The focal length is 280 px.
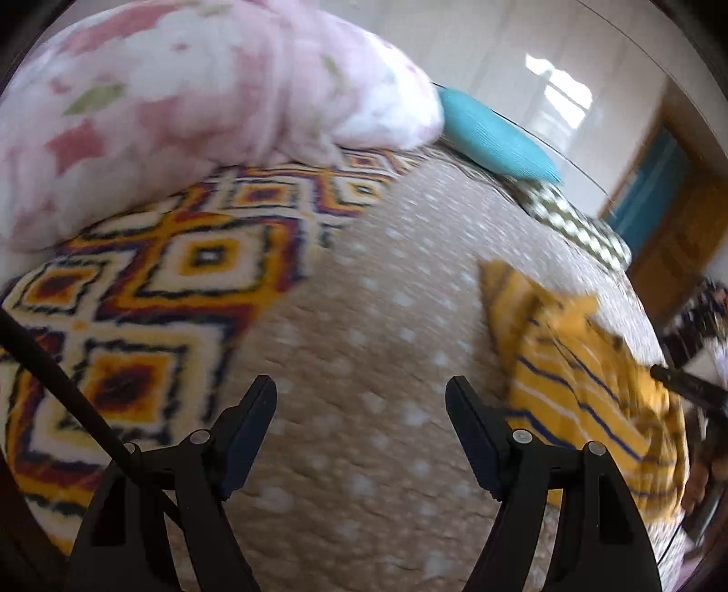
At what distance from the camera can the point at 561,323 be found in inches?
9.30

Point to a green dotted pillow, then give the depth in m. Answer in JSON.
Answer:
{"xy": [573, 223], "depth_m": 0.561}

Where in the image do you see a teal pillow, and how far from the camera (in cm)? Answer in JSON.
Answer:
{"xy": [492, 137], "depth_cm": 55.8}

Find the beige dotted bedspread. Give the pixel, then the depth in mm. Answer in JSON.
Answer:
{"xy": [378, 346], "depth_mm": 190}

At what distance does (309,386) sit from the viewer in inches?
6.10

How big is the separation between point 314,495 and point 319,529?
0.73 inches

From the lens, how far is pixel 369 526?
0.356 ft

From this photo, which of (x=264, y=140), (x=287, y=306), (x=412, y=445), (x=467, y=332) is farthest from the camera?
(x=264, y=140)

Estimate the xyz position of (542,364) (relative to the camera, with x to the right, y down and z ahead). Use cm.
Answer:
(14.5, 4.7, 18.8)

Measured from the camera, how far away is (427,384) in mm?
182

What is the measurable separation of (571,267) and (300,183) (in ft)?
1.76

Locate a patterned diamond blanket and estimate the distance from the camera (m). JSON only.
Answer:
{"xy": [150, 296], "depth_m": 0.160}

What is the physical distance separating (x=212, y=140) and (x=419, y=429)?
12.67 inches

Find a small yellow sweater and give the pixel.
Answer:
(587,392)

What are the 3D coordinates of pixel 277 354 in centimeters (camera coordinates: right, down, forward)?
(-5.1, 2.9, 16.1)

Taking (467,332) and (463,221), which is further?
(463,221)

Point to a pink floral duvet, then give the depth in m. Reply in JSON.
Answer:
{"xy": [173, 105], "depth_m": 0.152}

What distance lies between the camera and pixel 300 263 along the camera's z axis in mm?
224

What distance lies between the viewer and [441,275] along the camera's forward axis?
0.27 m

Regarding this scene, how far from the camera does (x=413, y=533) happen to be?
111 millimetres

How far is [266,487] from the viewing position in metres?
0.11

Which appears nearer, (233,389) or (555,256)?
(233,389)

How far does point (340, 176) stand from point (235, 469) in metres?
0.39
